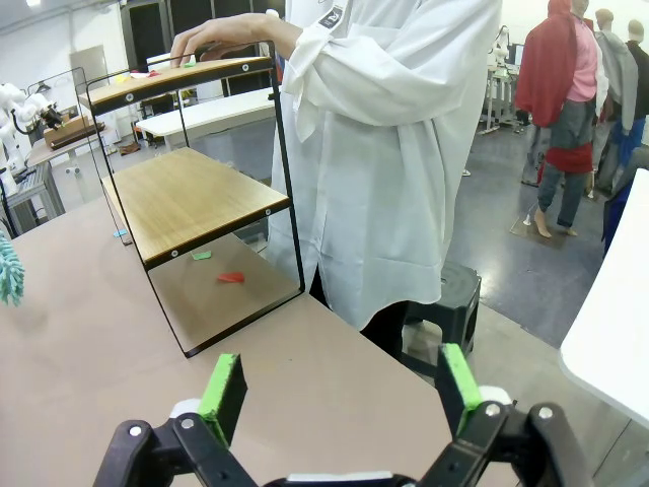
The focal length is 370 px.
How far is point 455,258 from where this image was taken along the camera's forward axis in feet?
6.540

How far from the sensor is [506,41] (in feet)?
11.887

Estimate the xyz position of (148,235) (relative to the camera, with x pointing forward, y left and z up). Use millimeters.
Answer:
(419, 219, 19)

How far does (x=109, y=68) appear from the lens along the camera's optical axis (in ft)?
15.077

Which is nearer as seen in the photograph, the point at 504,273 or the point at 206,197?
the point at 206,197

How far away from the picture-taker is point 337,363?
1.465 ft

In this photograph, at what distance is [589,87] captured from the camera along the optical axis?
5.023 ft

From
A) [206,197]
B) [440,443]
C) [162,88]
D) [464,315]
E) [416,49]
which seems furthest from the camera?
[464,315]

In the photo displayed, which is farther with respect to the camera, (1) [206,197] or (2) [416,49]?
(1) [206,197]

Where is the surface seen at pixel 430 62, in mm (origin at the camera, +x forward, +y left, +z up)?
(391, -128, 230)

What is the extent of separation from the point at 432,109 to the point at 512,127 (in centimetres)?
454.2

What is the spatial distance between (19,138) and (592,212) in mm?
4512

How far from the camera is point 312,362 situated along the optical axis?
0.451m

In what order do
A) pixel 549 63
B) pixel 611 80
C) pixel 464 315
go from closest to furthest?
pixel 464 315, pixel 549 63, pixel 611 80

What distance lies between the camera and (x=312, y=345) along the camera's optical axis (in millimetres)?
476

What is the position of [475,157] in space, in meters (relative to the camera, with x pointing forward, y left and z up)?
(3.278, -1.463, 0.911)

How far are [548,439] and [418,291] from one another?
50.8 centimetres

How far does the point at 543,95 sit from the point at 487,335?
4.459ft

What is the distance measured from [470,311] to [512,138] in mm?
3475

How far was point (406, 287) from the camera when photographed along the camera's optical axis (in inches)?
22.84

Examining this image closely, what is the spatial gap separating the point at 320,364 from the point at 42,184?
2245mm

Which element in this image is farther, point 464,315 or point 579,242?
point 579,242

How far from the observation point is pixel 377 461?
1.089 ft
